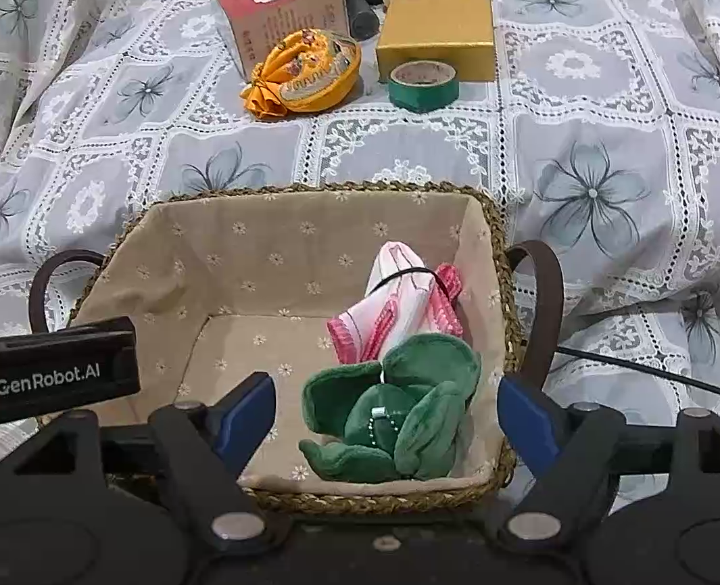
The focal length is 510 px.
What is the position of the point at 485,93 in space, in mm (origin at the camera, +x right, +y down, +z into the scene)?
(86, -137, 323)

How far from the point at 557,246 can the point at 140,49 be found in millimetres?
458

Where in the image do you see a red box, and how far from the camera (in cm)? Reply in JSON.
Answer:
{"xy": [279, 7], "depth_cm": 34.8}

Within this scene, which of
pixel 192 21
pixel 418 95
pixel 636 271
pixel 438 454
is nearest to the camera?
pixel 438 454

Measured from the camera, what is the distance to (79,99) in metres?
0.42

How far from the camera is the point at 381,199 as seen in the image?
29.9 cm

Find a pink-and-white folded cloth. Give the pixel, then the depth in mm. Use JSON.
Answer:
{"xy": [397, 301], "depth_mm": 267}

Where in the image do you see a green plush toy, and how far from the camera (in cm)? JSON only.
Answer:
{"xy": [397, 416], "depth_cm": 22.2}

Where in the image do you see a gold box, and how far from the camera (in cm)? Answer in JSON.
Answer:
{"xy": [438, 37], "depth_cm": 32.6}

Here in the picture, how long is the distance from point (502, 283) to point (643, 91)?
19.7cm

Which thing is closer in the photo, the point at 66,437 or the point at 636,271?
the point at 66,437

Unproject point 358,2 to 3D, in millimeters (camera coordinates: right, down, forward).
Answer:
(-4, -258, 400)

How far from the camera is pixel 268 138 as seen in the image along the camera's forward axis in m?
0.33

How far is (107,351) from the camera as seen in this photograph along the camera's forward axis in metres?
0.14

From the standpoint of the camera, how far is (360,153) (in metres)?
0.32

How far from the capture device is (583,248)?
0.28 meters

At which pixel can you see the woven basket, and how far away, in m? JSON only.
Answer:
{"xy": [502, 287], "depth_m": 0.242}

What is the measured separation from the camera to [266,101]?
0.33 metres

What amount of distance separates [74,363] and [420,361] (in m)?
0.16

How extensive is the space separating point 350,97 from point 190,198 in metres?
0.13

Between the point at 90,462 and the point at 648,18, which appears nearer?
the point at 90,462

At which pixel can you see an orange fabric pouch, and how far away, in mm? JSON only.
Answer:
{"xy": [306, 74], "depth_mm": 313}

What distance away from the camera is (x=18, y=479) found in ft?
0.21
